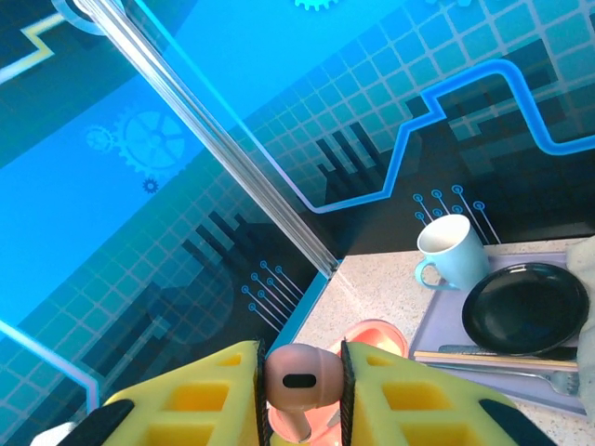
Q: Pixel (442, 138) is how far from the camera?
A: The camera is 532 mm from pixel (442, 138).
Q: Find the depth of pixel (252, 293).
A: 821 mm, roughly.
Q: Pick the nearer of pixel (530, 291) and pixel (33, 34).
A: Pixel (530, 291), I think.
Q: How far into the scene is pixel (460, 159), counting from the camera?
A: Roughly 540 mm.
Q: Estimate how far from the lens pixel (37, 294) is.
A: Approximately 586 mm.
Q: What's the spatial distance between pixel (530, 291) and pixel (442, 138)?
A: Just about 243 mm.
Q: Tell me how far into the scene pixel (42, 415) sits, measured from the camera.
A: Pixel (42, 415) sits about 569 mm away.
